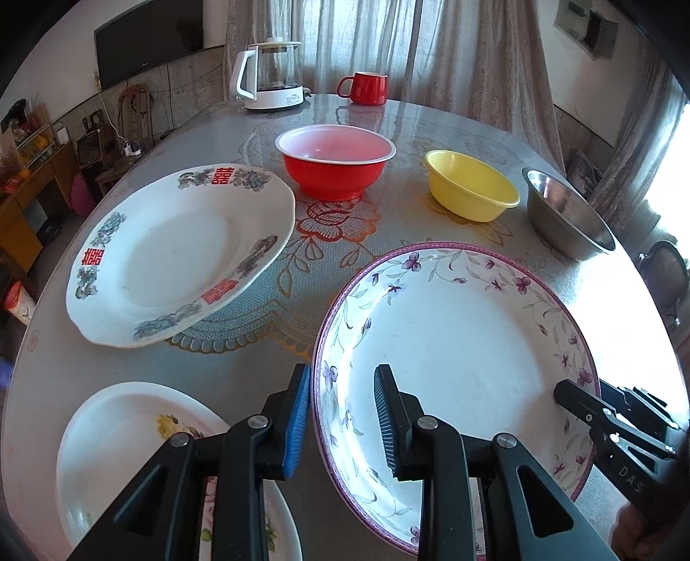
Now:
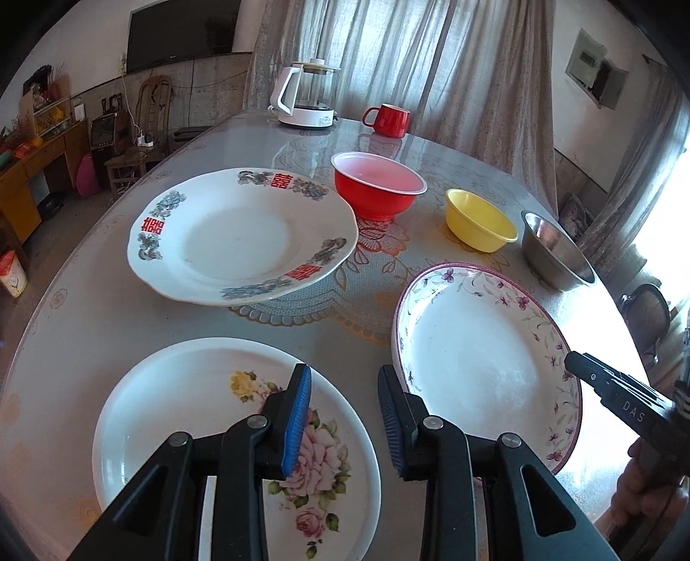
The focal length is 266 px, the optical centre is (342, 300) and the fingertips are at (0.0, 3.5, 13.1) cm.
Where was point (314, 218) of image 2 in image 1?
[255, 212]
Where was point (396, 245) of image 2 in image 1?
[363, 228]
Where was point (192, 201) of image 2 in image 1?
[132, 219]
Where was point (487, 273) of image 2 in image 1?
[471, 251]
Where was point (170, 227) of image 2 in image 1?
[110, 254]
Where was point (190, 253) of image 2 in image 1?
[129, 279]
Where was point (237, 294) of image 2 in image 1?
[147, 330]
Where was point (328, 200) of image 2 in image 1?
[269, 189]
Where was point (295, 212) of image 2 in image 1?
[236, 209]
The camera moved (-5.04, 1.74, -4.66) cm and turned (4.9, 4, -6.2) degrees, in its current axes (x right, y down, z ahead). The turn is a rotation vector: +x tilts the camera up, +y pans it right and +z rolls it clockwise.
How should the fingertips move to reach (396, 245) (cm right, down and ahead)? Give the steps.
Match in image 1: (363, 228)
Lens distortion: small
Corrected for the turn = (363, 228) rotated by (-4.9, -4, 6.2) degrees = (350, 254)
Parallax in x = 350 - 396 = -46 px
Pixels from centre = 350 - 342 = 8 px
Depth = (focal length * move right - pixels from centre * move ahead) / parallax = (266 * (-5.04) - 8 * (-4.66)) / (-46) = (-1340.64 - (-37.28)) / (-46) = -1303.36 / (-46) = 28.3 cm
Right of the camera: about 5.9 cm
Down from the camera: about -6.1 cm
From the fingertips = (right, down, depth) - fingertips = (5.9, -6.1, 28.3) - (0.0, 3.5, 13.1) = (5.9, -9.6, 15.2) cm
If I closed now, would that point be between the fingertips? no
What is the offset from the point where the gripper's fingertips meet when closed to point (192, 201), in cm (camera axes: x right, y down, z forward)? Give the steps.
Match in image 1: (132, 219)
Lens distortion: too large to triangulate
Depth by eye: about 22.2 cm
Right of the camera: about -15.1 cm
Down from the camera: about -10.0 cm
From the fingertips = (right, down, depth) - fingertips = (-15.1, -10.0, 22.2) - (0.0, 3.5, 13.1) = (-15.1, -13.5, 9.1) cm
If I closed now, would that point be between the fingertips? no
